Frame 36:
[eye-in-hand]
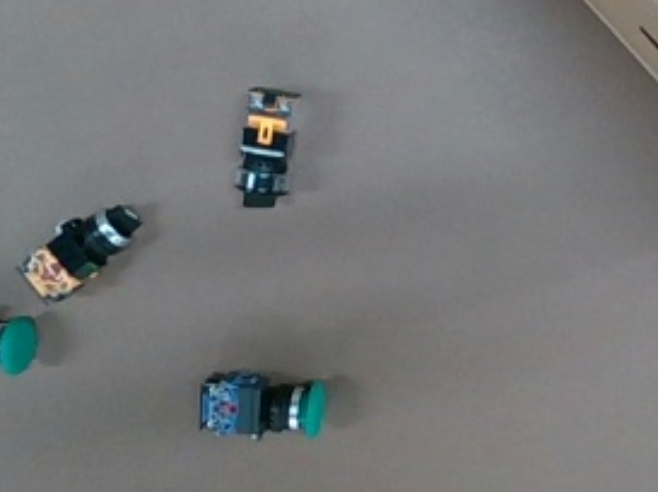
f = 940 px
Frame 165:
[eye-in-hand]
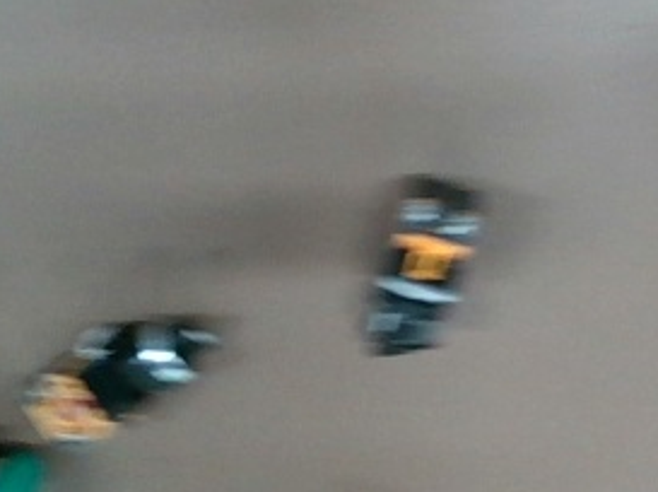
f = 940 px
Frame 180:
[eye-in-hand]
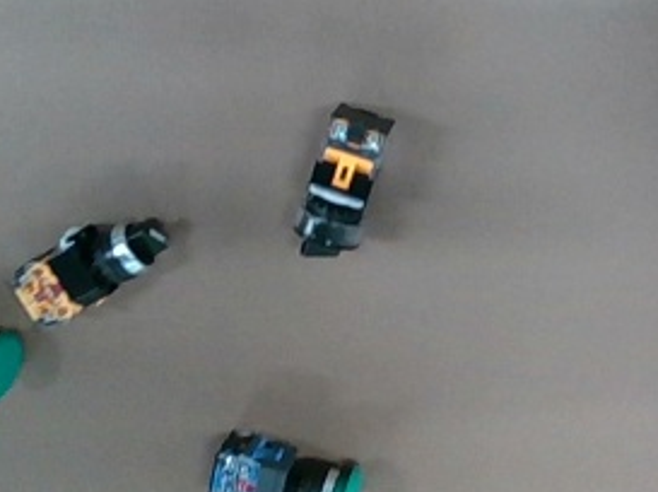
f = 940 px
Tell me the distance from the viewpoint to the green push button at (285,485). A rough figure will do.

518 millimeters

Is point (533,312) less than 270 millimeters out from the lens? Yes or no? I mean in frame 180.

no

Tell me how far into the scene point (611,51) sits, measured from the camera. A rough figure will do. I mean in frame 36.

590 millimeters

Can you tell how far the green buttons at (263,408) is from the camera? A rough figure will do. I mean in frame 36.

635 millimeters

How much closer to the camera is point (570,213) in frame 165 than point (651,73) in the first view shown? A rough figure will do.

186 millimeters

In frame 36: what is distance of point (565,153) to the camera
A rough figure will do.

606 millimeters

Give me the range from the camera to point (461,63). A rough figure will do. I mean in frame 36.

605 millimeters

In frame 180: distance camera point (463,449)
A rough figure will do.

522 millimeters

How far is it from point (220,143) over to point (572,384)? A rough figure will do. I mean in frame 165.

190 millimeters

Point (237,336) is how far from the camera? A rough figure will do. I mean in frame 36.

657 millimeters

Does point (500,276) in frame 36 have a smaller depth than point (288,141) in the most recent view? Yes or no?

no

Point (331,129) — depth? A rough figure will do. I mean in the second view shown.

399 millimeters

